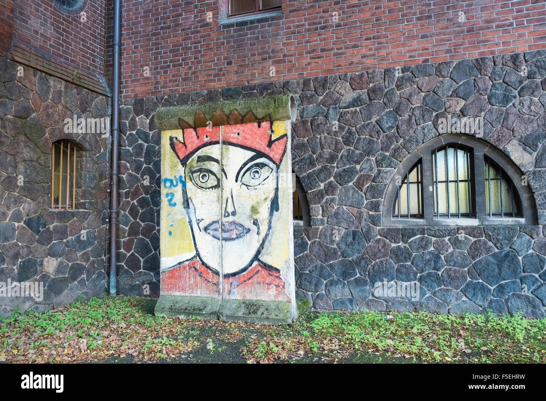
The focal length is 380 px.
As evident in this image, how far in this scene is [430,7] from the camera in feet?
21.2

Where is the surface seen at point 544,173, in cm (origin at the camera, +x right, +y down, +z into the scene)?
(422, -41, 598)

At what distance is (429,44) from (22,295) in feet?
25.7

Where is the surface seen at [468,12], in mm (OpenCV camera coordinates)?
(3191, -3074, 6289)

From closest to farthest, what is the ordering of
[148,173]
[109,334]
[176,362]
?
[176,362] < [109,334] < [148,173]

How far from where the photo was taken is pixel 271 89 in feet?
23.6

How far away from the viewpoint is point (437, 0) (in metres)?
6.43

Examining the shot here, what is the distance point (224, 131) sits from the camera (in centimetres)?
598

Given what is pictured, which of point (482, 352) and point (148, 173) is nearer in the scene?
point (482, 352)

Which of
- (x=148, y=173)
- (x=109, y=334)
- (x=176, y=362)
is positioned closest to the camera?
(x=176, y=362)

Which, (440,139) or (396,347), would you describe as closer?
(396,347)

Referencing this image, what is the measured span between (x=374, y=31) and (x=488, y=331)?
5119 millimetres

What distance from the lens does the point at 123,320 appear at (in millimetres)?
5988

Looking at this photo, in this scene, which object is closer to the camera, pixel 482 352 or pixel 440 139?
pixel 482 352

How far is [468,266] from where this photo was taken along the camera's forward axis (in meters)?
6.20

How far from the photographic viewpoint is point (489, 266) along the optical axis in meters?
6.11

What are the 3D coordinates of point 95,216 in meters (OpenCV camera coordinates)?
(-3.52, 0.31, 7.60)

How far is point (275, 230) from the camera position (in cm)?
563

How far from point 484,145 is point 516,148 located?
0.45 meters

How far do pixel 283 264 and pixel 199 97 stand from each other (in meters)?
3.95

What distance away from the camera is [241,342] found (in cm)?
490

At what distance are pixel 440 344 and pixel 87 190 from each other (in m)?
6.59

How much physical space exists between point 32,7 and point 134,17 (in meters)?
2.02
